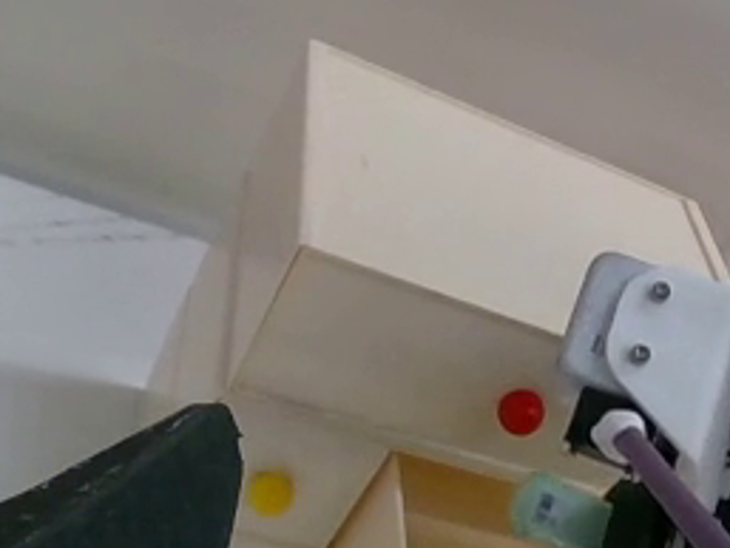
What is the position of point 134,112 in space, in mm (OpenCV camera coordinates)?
(-148, -106, 774)

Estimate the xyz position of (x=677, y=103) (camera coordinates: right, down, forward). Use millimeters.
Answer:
(223, -122, 772)

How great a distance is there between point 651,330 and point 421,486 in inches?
11.34

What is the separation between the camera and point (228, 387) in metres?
0.444

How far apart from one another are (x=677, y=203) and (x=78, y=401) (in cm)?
34.3

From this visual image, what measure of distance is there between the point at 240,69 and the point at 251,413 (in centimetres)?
35.8

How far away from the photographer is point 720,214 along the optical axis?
2.712ft

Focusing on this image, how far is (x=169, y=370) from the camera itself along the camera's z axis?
0.594m

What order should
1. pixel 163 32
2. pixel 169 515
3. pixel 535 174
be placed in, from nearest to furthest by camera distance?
pixel 169 515 → pixel 535 174 → pixel 163 32

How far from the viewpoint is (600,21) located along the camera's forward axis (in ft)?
2.414

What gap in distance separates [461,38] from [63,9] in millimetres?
248

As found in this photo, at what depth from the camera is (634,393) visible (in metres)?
0.284

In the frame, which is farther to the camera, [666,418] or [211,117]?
[211,117]

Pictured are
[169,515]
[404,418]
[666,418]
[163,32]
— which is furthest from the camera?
[163,32]

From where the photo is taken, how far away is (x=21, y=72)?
29.80 inches

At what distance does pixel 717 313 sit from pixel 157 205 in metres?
0.562

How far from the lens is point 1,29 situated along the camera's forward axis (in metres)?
0.740

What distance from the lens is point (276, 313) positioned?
0.423m

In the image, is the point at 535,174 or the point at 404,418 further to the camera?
the point at 535,174

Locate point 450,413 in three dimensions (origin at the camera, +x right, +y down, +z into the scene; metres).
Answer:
(0.036, 0.057, 0.457)

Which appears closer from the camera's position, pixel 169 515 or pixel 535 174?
pixel 169 515

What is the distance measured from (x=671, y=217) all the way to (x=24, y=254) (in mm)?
392

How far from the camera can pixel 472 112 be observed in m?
0.556
